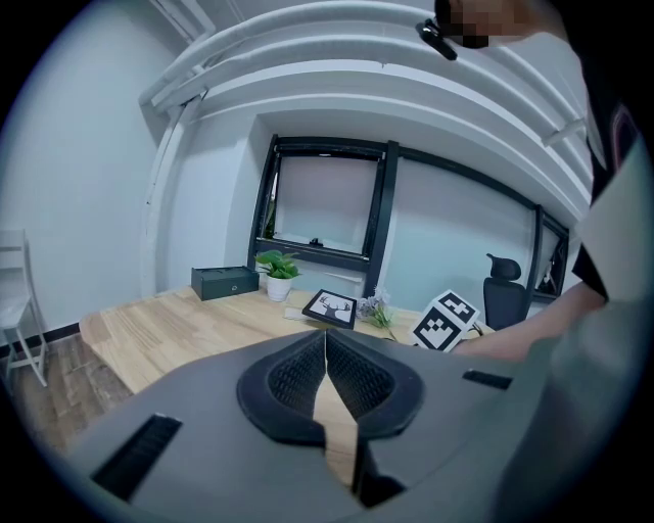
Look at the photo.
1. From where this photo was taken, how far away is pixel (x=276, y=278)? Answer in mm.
Roughly 564 mm.
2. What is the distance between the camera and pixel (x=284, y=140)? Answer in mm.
I'd say 1009 mm.
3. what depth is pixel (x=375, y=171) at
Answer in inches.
It's about 40.4 in away.
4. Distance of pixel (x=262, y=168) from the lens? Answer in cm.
Depth: 99.7 cm.
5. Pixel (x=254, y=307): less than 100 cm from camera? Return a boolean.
true
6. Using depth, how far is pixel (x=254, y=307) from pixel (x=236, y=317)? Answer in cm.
They're about 8.6 cm apart.
